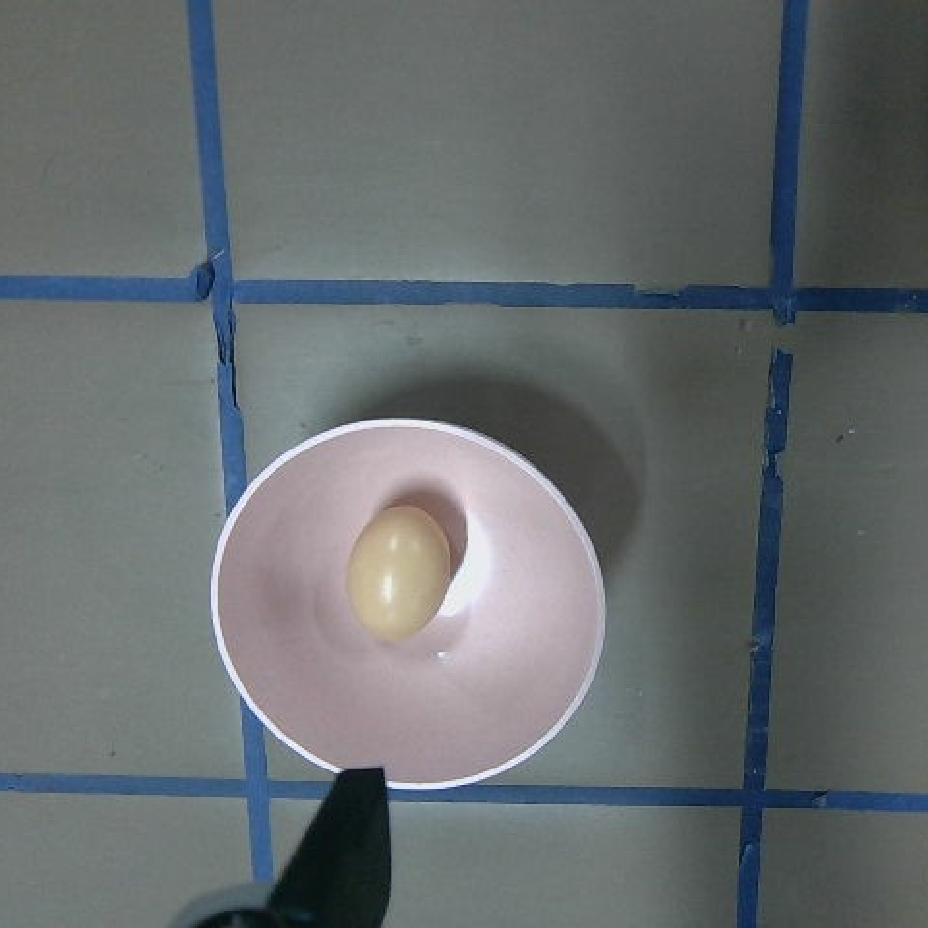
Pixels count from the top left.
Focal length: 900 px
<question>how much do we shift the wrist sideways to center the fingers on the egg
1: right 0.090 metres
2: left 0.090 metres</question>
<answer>2</answer>
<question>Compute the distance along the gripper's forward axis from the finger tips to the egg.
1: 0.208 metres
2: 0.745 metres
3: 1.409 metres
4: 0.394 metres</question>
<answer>1</answer>
